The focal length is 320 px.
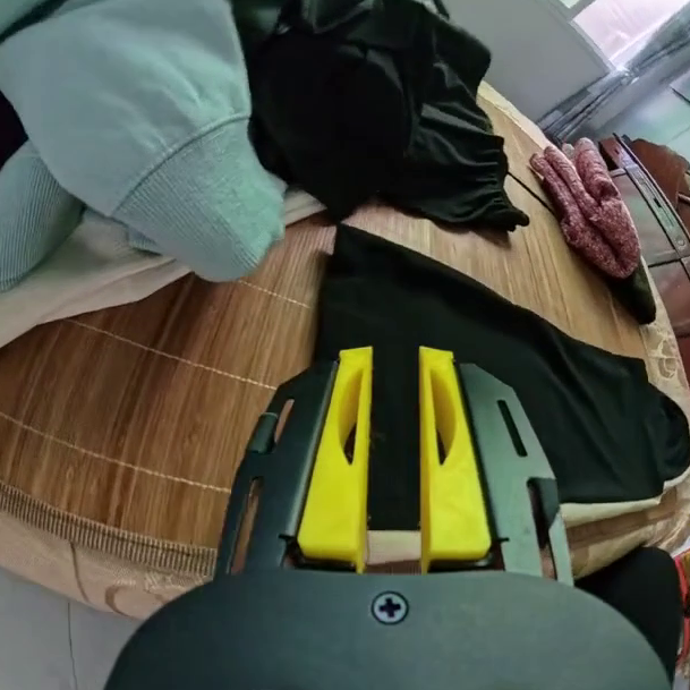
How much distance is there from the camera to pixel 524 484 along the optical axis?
0.217ft

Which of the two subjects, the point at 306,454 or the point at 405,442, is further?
the point at 405,442

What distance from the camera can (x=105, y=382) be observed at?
172 mm

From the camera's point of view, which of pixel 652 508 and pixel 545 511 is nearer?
pixel 545 511

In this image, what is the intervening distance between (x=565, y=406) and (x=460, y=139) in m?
0.421

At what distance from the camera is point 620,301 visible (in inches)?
30.31

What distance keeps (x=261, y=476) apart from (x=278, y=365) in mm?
160

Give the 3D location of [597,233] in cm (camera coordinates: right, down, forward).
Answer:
(64.0, -30.0, 63.4)

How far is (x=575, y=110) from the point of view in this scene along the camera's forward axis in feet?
5.024

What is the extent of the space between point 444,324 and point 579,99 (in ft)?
8.456

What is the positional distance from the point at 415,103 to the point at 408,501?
41.4 cm

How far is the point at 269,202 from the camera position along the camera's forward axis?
192mm

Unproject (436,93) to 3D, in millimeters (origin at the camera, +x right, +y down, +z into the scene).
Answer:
(119, -367, 370)

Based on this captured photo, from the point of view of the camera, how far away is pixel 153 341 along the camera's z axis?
0.198 meters

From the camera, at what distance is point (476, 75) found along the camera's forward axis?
1.405 ft

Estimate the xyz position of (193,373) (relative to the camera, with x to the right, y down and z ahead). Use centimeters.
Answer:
(-10.2, 1.8, 20.3)

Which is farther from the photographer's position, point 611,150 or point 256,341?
point 611,150

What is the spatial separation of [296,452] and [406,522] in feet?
0.578

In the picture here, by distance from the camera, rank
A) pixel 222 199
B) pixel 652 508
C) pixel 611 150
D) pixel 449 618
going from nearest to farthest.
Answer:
pixel 449 618
pixel 222 199
pixel 652 508
pixel 611 150

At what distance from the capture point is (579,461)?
338 millimetres

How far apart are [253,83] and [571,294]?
66.4 cm

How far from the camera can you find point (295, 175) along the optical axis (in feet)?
0.875

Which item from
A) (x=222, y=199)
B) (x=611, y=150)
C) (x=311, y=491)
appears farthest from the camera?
(x=611, y=150)
